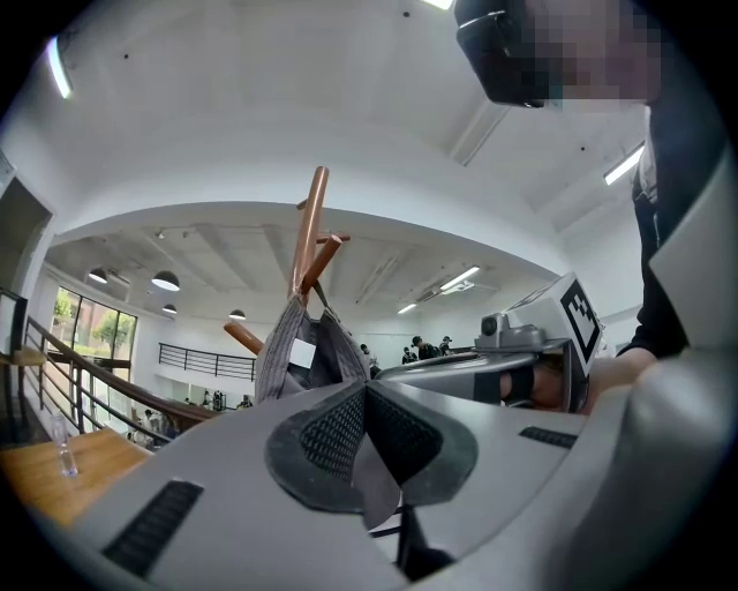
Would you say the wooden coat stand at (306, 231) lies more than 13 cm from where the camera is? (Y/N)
Y

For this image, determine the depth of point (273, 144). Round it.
Somewhere near 108 cm.

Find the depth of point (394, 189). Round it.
120 cm or so.

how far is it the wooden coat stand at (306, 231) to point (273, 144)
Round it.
Just about 156 cm.

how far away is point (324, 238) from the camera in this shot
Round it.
The camera is 31 cm from point (324, 238).

